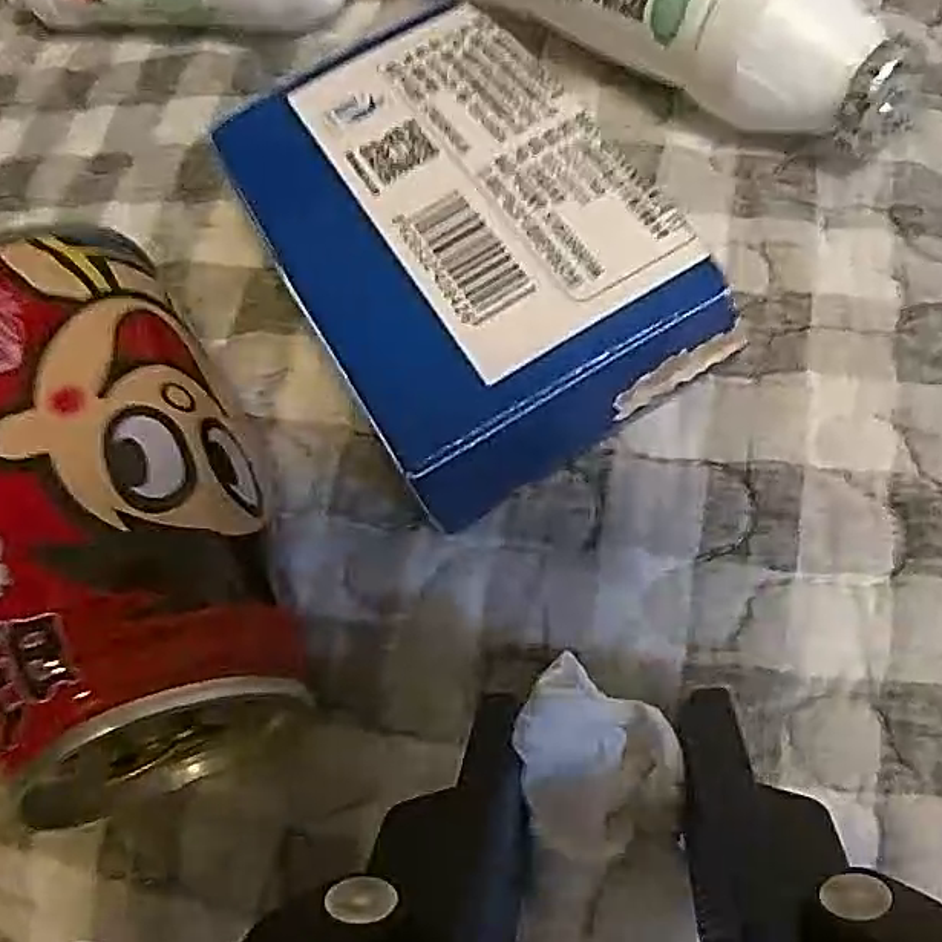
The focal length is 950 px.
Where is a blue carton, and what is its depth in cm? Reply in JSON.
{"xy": [503, 293], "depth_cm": 13.6}
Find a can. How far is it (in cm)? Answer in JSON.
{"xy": [120, 637], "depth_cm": 10.0}
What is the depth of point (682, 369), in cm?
14.5
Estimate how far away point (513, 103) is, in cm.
15.1
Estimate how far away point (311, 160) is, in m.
0.152
